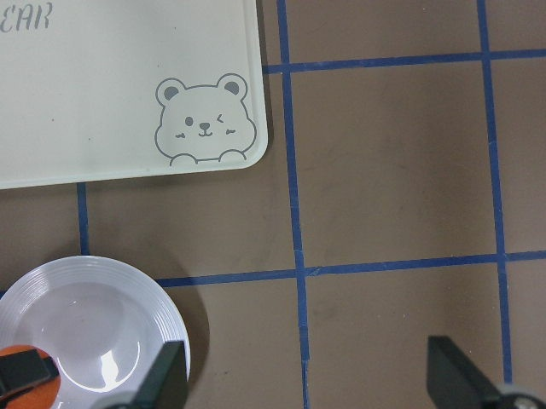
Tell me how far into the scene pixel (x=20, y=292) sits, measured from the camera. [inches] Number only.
16.6

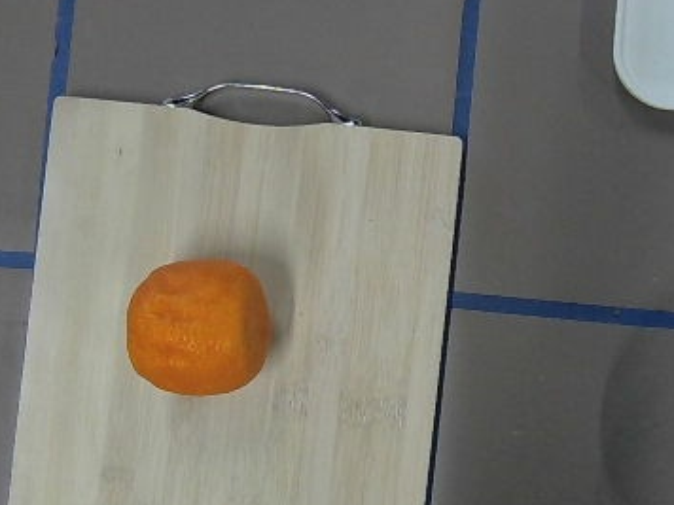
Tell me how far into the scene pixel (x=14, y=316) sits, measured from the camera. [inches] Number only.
21.2

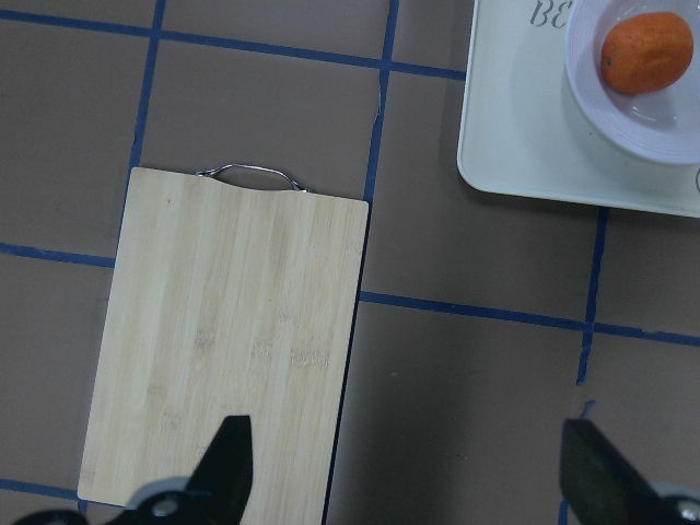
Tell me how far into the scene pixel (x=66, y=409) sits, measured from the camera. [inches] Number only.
20.1

